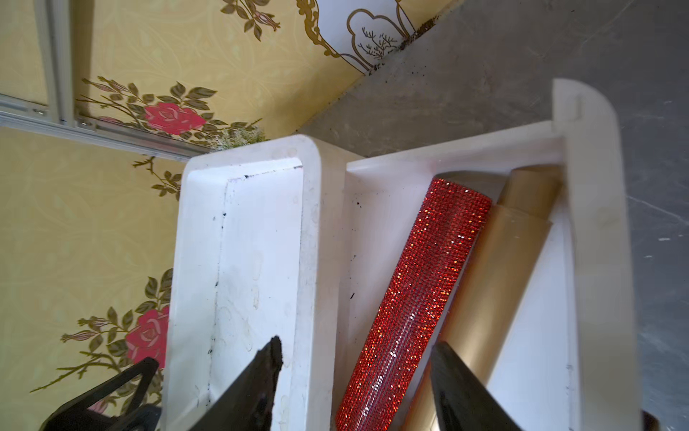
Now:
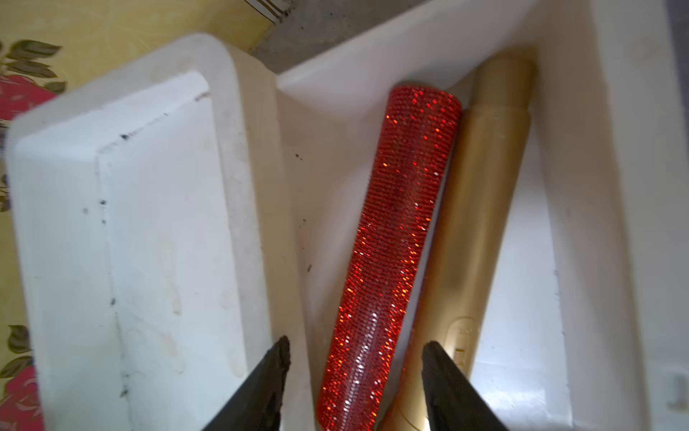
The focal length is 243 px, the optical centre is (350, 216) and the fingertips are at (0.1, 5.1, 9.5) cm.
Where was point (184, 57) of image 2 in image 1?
[292, 148]
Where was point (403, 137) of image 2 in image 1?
[436, 221]
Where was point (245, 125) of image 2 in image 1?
[320, 200]
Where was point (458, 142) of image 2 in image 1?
[482, 231]
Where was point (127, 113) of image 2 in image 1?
[252, 167]
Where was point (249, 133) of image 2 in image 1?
[322, 205]
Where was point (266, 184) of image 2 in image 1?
[324, 237]
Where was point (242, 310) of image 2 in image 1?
[296, 322]
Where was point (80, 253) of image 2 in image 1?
[209, 248]
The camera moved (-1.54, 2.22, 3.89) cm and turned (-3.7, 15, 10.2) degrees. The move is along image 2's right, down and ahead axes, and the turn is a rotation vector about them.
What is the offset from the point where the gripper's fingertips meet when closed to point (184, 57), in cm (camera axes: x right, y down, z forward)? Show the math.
Match in image 1: (292, 148)
Lens distortion: small
Corrected for the turn = (292, 148) rotated by (3.7, -15, -10.2) degrees = (202, 141)
Parallax in y = 141 - 57 = 84 px
Pixels from centre = 141 - 216 = -75 px
Depth = (focal length · move down - pixels from centre · move ahead) / parallax = (243 · 2.22 - (-75) · 3.89) / 84 = (539.46 - (-291.75)) / 84 = 831.21 / 84 = 9.9 cm
Right of the camera ≈ -6.8 cm
Down from the camera ≈ -6.1 cm
From the fingertips = (right, down, depth) - fingertips = (-6.8, -6.1, 9.9) - (0.1, 5.1, 9.5) = (-6.9, -11.2, 0.4) cm
Between the fingers? no
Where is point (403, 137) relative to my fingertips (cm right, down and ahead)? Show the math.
Match in image 1: (436, 221)
Lens distortion: small, but non-square pixels can throw off triangulation
Depth ≈ 12.1 cm
Right of the camera ≈ 2.6 cm
Down from the camera ≈ -3.7 cm
From the fingertips = (right, down, depth) - fingertips = (2.6, -3.7, 12.1) - (0.1, 5.1, 9.5) = (2.5, -8.8, 2.6) cm
Between the fingers? no
